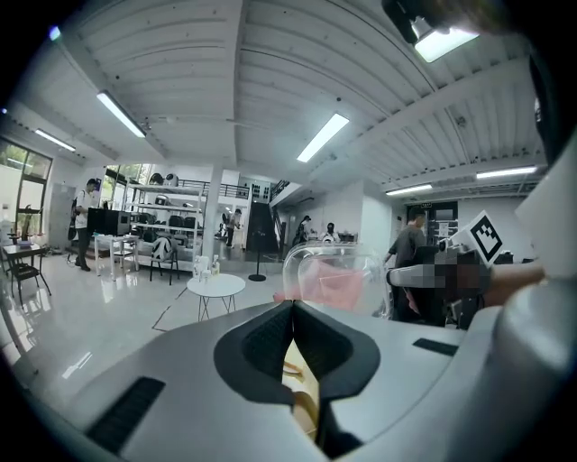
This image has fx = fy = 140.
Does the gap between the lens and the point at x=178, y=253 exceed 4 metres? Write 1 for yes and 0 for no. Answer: 0
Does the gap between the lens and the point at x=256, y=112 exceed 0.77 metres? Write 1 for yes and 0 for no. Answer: 1
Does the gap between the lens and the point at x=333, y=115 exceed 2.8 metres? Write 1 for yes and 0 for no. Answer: 0
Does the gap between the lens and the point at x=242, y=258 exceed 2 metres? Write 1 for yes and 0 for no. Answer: 1
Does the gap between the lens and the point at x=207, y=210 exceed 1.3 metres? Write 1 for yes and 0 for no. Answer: 1
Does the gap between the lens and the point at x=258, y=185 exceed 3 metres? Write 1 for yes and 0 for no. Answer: 1
